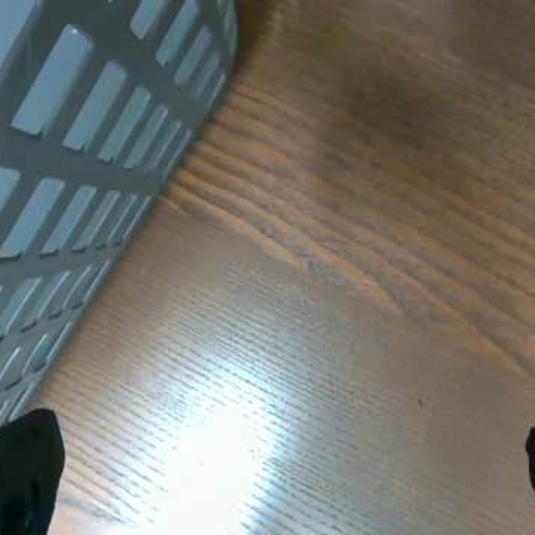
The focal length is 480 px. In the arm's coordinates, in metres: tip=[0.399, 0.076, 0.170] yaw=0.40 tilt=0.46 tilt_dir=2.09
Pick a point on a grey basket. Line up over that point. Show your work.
Grey basket: pixel (11, 110)
Where the gripper would land: (306, 328)
Error right in the picture ≈ -0.060 m
Error up in the picture ≈ 0.067 m
Picture right, in the arm's axes = (cos(yaw), sin(yaw)) = (cos(0.40), sin(0.40)) = (0.921, 0.389)
Picture up, in the arm's axes = (-sin(yaw), cos(yaw)) = (-0.389, 0.921)
Move = error right × picture right + error up × picture up = -0.060 × (0.921, 0.389) + 0.067 × (-0.389, 0.921) = (-0.081, 0.038) m
Goal = tip + move = (0.399, 0.076) + (-0.081, 0.038) = (0.318, 0.114) m
Length of the move = √((-0.081)² + 0.038²) = 0.089 m
Already lined up (within 0.02 m)? 0.089 ≥ 0.02, so no
